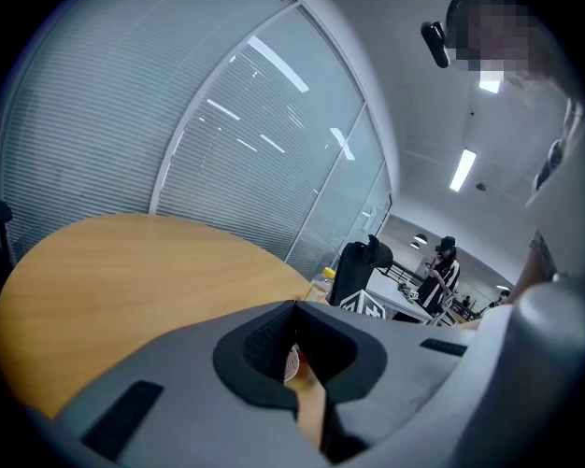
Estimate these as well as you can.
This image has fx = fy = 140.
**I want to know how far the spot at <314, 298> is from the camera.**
Roughly 43.3 centimeters from the viewpoint.

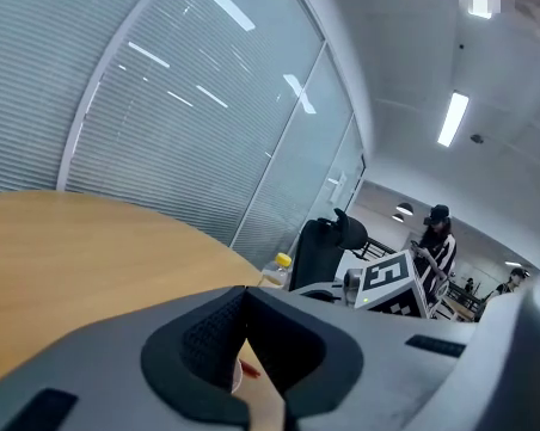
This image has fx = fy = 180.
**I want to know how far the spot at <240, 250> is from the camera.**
Roughly 144.6 centimeters from the viewpoint.

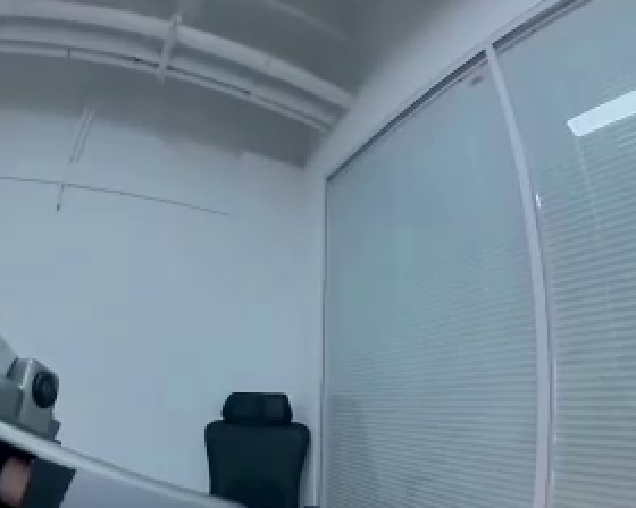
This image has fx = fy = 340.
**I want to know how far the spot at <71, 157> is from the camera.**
Roughly 162.2 centimeters from the viewpoint.

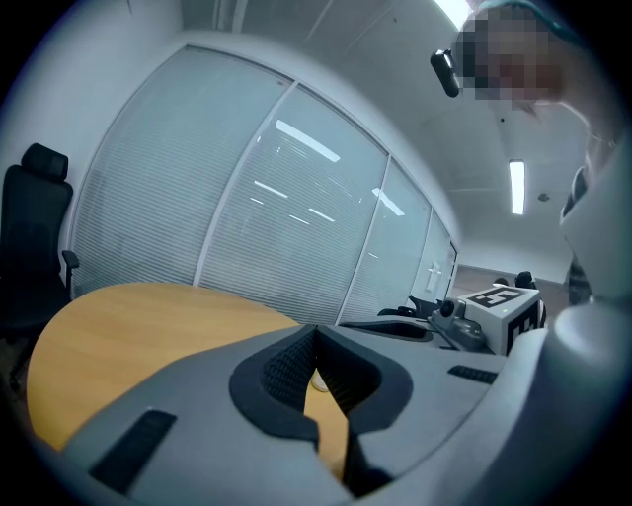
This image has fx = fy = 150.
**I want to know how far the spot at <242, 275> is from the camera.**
Roughly 84.4 centimeters from the viewpoint.

